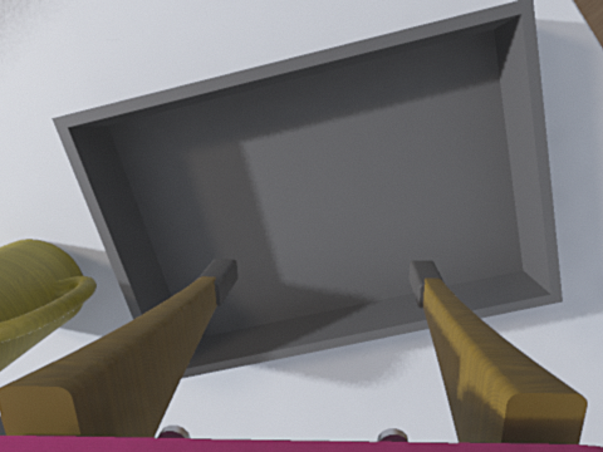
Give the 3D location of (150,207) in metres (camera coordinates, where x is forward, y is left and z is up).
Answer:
(0.284, 0.100, 0.012)

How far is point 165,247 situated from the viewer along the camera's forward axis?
0.291 metres

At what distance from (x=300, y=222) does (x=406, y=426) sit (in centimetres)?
18.5

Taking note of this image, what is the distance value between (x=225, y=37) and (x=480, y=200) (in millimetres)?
191

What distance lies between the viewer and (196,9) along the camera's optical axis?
0.823ft

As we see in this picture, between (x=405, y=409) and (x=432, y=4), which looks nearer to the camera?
(x=432, y=4)

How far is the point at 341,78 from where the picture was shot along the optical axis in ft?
0.818

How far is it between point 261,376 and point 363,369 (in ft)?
0.255

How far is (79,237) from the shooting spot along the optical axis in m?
0.299

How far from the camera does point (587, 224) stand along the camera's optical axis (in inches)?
10.21

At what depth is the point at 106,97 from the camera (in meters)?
0.271

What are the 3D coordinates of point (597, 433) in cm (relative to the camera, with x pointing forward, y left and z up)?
(30.1, -23.4, -16.5)

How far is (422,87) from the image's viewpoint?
245 millimetres

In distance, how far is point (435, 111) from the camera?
0.814 ft

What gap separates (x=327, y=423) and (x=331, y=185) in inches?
7.52

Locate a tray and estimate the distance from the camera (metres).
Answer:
(333, 186), 0.268 metres
